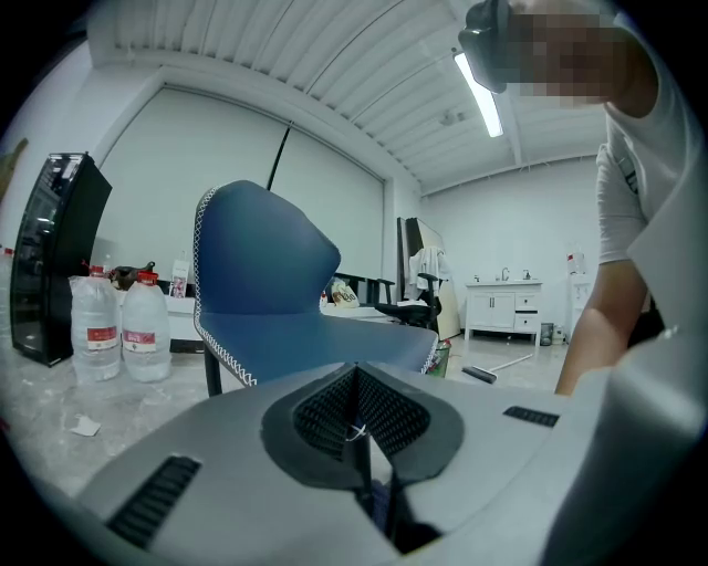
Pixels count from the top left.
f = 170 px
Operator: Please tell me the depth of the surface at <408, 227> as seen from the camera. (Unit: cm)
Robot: That's 250 centimetres.
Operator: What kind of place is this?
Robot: It is an indoor room with white walls, a ridged white ceiling and a grey floor.
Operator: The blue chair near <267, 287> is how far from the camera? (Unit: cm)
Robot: That's 45 centimetres.
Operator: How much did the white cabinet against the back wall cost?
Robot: The photo doesn't show what the cabinet cost, so I can't tell.
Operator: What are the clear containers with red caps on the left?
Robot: Large plastic bottles
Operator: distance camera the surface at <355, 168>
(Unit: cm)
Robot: About 231 centimetres from the camera.
